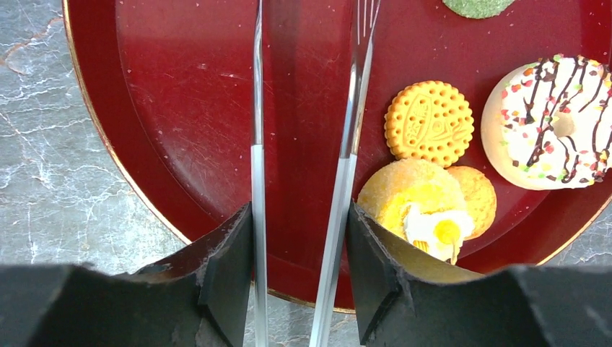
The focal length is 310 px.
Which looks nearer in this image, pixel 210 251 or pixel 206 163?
pixel 210 251

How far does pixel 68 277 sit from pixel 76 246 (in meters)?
0.164

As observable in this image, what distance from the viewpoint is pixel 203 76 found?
0.534ft

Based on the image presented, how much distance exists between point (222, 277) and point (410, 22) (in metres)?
0.164

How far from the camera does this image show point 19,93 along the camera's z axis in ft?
0.520

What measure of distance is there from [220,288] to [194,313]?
1.9 cm

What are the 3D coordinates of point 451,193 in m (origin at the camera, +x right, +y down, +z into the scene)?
(0.067, 0.009, 0.142)

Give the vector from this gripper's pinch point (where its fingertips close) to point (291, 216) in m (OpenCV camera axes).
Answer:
(-0.006, 0.006, 0.022)

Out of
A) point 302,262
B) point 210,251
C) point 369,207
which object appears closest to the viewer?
point 210,251

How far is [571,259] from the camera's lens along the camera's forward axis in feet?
0.638

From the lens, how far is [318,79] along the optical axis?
169mm

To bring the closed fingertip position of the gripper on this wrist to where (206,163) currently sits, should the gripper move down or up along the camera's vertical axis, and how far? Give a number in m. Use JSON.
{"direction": "up", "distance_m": 0.023}

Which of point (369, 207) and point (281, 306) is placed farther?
point (281, 306)

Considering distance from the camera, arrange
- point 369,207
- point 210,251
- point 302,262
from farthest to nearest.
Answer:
point 302,262 → point 369,207 → point 210,251

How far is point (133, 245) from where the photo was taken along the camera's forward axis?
16.8cm

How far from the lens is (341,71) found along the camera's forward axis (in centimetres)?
17.0

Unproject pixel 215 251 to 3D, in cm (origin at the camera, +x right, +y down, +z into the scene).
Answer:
(-2.5, 2.2, 8.8)

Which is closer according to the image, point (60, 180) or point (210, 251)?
point (210, 251)

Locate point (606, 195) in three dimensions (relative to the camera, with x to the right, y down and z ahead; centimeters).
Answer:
(16.1, 1.1, 16.5)

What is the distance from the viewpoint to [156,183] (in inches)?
5.87

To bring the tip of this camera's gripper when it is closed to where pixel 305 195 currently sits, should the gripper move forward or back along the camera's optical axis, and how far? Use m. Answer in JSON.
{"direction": "forward", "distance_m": 0.022}

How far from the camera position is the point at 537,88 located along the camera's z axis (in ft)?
0.496

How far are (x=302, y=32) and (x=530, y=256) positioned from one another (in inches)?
6.79

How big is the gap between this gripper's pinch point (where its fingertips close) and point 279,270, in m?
0.037

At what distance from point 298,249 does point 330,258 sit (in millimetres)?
35

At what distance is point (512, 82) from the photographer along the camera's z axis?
0.156 meters
